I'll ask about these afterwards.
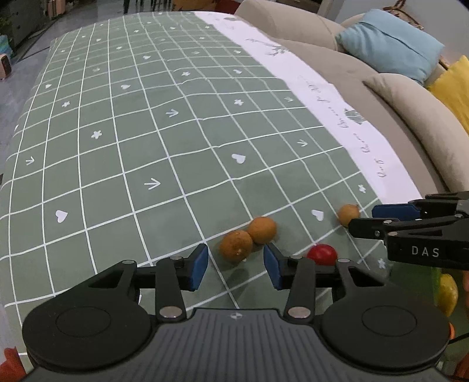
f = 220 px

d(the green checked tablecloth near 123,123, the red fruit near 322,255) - 0.26 metres
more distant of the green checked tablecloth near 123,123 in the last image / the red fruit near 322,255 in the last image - the green checked tablecloth
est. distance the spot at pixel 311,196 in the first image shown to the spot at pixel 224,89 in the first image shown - 0.21 metres
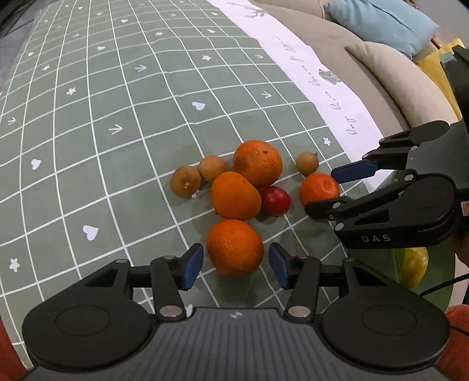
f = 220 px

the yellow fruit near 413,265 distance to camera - 0.18 metres
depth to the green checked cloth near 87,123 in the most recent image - 0.19 metres
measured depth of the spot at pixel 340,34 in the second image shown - 0.53 metres
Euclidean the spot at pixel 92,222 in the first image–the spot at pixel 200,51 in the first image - 0.38 metres
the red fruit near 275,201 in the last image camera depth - 0.20 metres
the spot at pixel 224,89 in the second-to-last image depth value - 0.31 metres
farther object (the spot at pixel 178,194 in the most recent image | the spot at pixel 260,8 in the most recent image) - the spot at pixel 260,8 in the most recent image
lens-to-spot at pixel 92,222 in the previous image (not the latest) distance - 0.17 metres
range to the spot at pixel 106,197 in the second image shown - 0.17 metres
